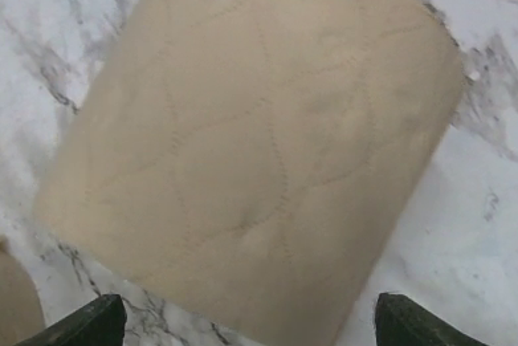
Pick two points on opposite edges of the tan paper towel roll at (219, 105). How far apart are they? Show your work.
Physical size ≈ 9.7 cm
Endpoints: (114, 50), (404, 203)
Size in the image = sqrt((404 - 114)^2 + (203 - 50)^2) = 328 px
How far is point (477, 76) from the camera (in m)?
0.237
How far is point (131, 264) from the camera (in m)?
0.135
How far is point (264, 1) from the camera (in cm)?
13.7
